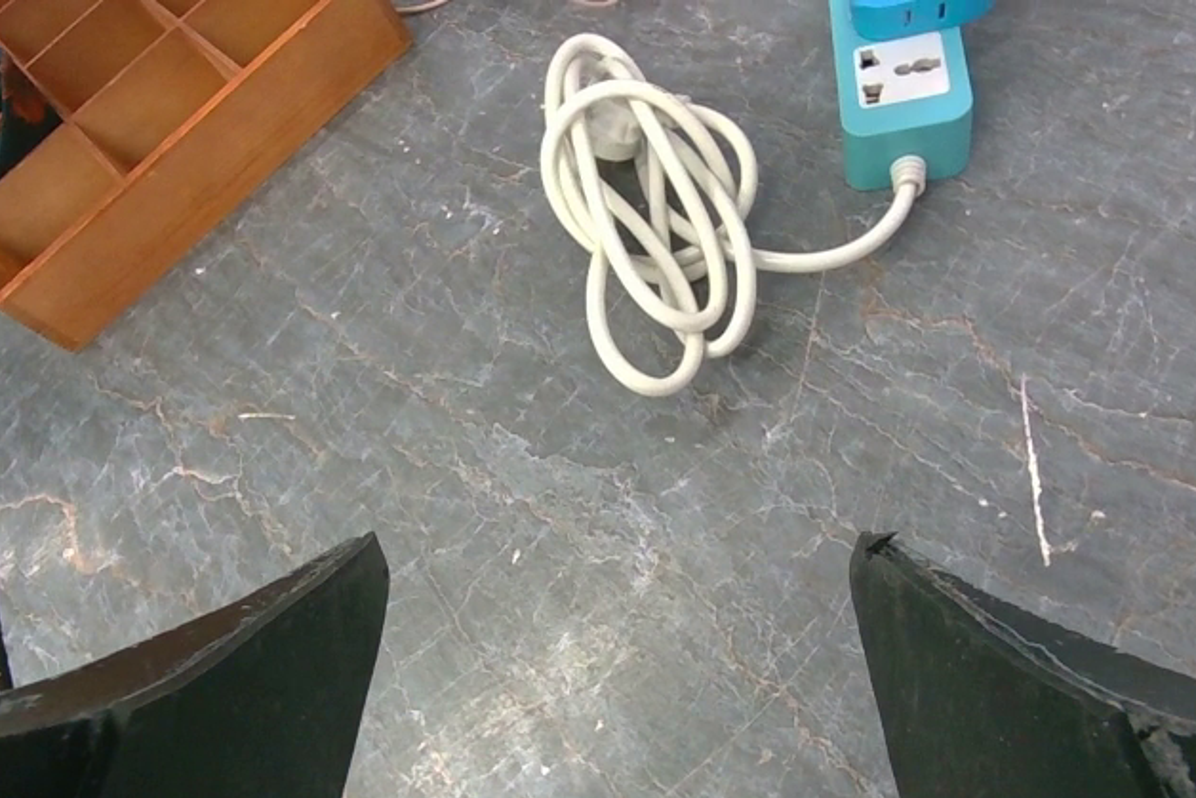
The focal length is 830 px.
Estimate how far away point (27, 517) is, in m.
0.409
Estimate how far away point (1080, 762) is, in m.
0.075
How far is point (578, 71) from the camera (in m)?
0.354
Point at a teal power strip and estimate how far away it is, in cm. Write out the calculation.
Position in the image: (901, 77)
Edge pixels: (838, 97), (970, 84)
Size in pixels = √((970 - 838)² + (97 - 84)²) = 133 px
Actual size ≈ 4.9 cm
Depth = focal length × actual size / size in pixels = 830 × 4.9 / 133 = 30.6 cm
